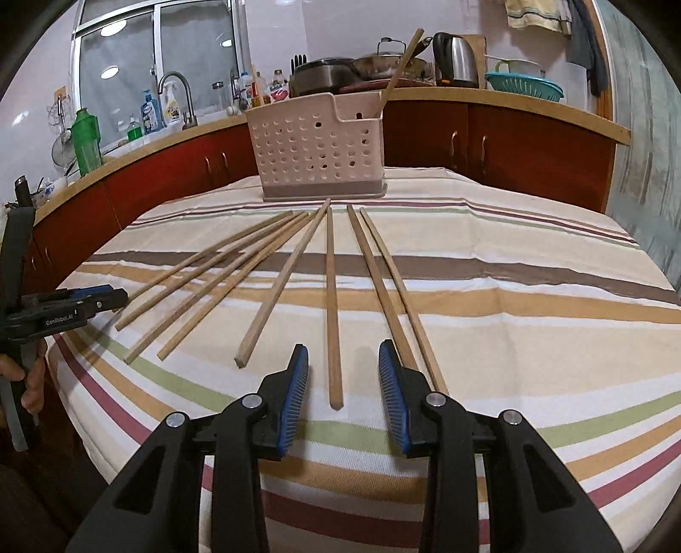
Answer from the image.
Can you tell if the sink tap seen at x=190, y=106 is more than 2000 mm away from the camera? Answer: No
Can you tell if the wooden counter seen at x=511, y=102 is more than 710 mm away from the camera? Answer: No
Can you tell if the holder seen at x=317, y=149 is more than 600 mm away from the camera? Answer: No
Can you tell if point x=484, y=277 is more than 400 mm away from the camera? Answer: No
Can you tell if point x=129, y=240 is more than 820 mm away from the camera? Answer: No
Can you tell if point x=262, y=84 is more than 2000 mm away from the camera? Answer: No
